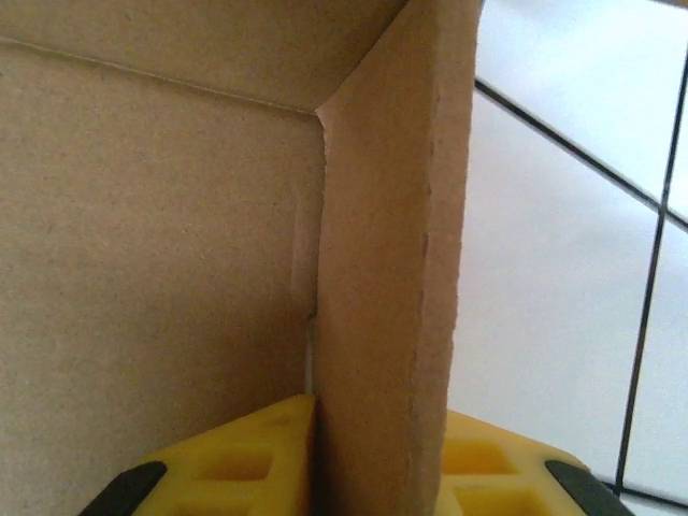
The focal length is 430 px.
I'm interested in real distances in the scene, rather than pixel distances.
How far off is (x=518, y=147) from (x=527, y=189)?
0.043 ft

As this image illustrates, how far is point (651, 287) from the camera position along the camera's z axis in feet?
0.496

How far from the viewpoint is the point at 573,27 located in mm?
144

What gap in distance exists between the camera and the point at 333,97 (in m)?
0.087

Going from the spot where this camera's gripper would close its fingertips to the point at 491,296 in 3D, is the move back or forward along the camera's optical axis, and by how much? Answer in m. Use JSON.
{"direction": "forward", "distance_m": 0.028}

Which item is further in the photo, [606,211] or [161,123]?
[606,211]

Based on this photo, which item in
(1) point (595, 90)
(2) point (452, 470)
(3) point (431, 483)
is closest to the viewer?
(3) point (431, 483)

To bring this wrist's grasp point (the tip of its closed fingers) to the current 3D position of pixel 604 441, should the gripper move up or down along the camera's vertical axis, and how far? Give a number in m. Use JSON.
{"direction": "down", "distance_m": 0.023}

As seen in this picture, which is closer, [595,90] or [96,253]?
[96,253]

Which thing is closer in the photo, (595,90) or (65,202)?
(65,202)

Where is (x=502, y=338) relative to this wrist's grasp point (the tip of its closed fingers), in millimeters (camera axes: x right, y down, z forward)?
(43, -13, 28)

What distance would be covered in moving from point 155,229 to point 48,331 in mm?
26

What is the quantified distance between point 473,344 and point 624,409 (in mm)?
68

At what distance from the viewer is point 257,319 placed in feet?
0.295

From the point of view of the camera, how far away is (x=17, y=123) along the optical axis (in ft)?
0.251

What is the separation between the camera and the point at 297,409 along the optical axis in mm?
82

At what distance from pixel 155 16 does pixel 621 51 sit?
0.162 meters

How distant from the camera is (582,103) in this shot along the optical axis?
0.143 m

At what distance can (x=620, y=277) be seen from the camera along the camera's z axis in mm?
144

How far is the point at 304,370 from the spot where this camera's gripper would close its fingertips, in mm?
15

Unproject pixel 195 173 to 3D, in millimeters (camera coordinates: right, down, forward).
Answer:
(-30, -18, 87)

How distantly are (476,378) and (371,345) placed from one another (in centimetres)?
6.7

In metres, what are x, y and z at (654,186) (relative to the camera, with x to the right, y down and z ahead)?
(0.115, -0.028, 0.155)

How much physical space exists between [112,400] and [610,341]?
145 mm

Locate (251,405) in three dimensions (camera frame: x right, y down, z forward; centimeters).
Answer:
(-2.0, 3.0, 8.9)

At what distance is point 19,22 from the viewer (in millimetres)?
73

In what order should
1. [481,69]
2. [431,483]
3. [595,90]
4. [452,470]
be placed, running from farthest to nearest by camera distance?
[595,90] → [481,69] → [452,470] → [431,483]
